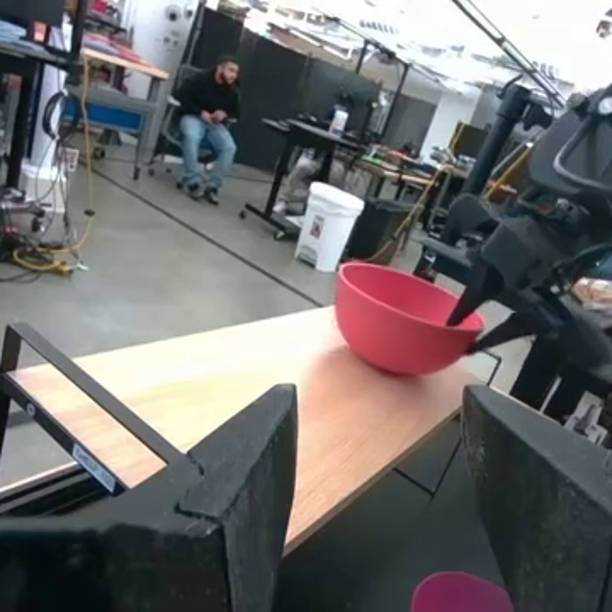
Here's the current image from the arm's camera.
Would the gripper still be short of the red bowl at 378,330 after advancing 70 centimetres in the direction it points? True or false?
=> False
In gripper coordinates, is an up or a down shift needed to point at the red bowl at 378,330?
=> Down
